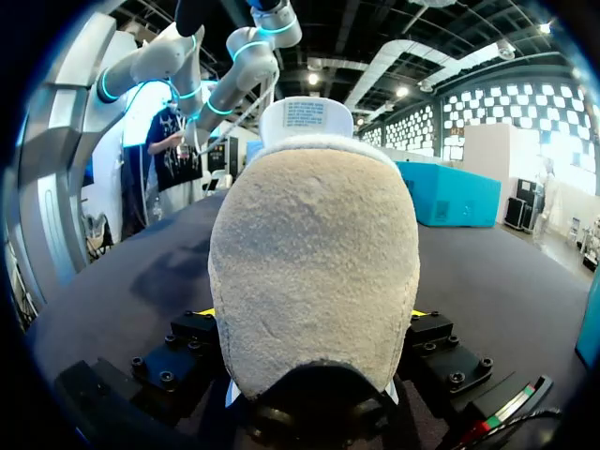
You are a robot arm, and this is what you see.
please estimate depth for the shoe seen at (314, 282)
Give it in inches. about 2.1 inches
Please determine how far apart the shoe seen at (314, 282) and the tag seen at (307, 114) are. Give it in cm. about 13.1 centimeters
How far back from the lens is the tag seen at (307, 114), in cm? about 13.3 centimeters
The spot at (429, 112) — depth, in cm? about 489.8 centimeters
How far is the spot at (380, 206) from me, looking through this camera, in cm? about 5.5 centimeters
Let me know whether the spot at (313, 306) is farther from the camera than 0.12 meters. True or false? false
